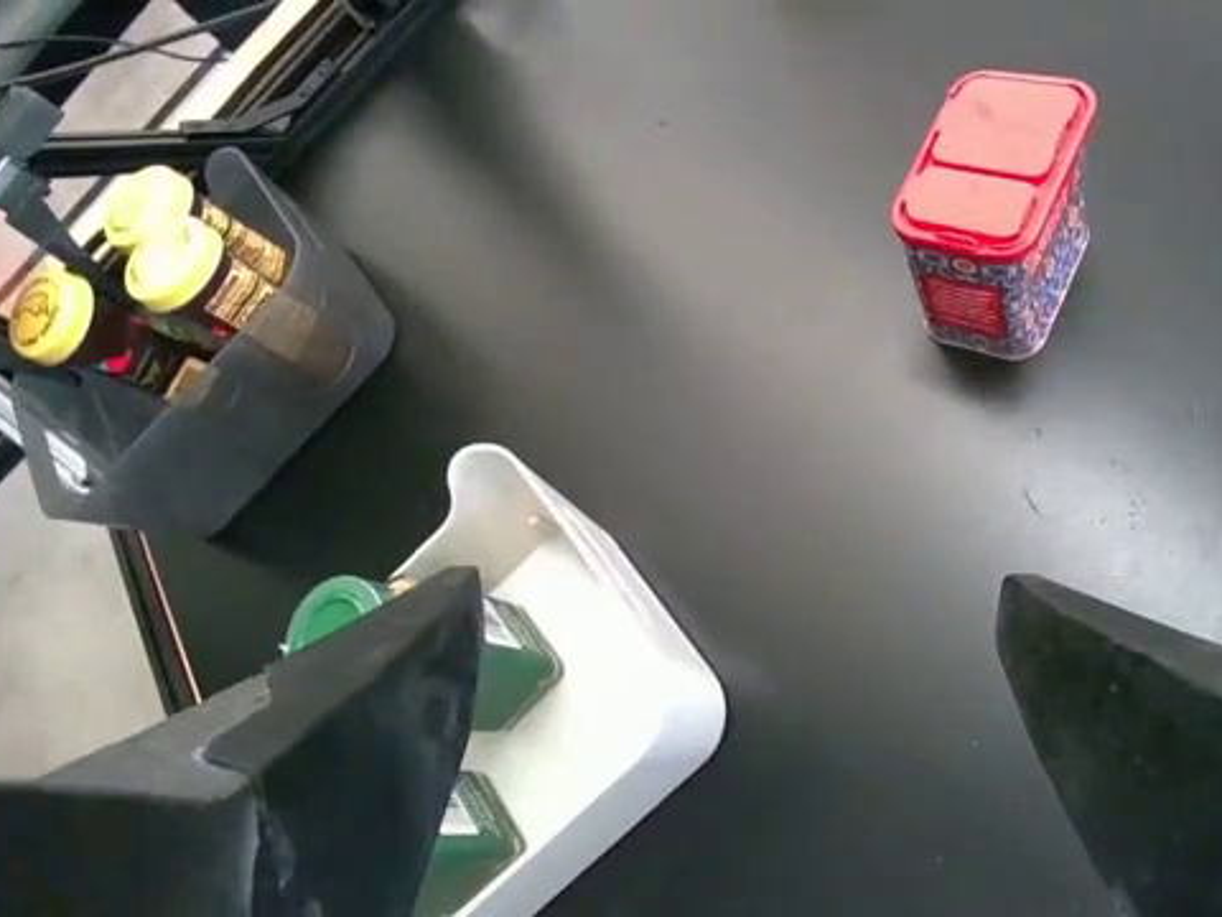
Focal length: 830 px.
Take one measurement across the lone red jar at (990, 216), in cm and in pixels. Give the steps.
True span: about 10.1 cm
Endpoints: (982, 354), (999, 71)
Span in the image = sqrt((999 - 982)^2 + (354 - 71)^2) = 284 px
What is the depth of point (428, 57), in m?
0.57
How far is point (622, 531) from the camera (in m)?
0.38
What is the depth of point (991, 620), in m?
0.30
